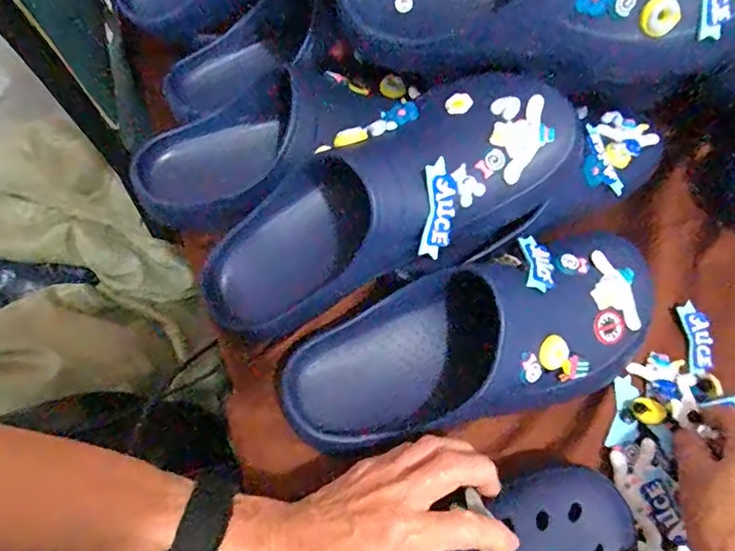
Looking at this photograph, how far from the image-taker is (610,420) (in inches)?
16.40

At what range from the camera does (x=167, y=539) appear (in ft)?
0.93

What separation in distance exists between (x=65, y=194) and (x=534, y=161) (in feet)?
3.26

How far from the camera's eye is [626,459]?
391 millimetres

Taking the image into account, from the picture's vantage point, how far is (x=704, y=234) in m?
0.49

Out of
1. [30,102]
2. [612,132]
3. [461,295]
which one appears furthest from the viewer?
[30,102]

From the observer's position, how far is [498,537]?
30.0 centimetres

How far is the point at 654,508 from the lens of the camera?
374mm

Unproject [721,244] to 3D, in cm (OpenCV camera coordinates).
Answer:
(33.3, -2.9, 48.9)

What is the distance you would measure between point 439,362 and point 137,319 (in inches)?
26.41

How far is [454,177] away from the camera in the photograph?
0.35 meters

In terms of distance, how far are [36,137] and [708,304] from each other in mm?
1165

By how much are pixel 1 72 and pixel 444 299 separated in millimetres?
1524

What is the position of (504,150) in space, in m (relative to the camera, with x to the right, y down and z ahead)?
(0.094, -0.086, 0.357)

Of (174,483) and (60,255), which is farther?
(60,255)

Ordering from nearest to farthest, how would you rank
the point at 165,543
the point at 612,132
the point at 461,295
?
the point at 165,543
the point at 461,295
the point at 612,132

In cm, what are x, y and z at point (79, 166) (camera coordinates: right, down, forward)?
(-57.8, -21.9, 104.5)

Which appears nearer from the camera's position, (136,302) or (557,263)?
(557,263)

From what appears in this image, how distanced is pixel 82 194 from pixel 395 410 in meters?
0.91

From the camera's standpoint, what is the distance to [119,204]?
1.05 meters

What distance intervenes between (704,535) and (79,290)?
3.014 feet

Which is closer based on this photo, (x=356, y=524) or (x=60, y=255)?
(x=356, y=524)

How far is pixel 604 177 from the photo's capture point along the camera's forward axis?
0.44 m
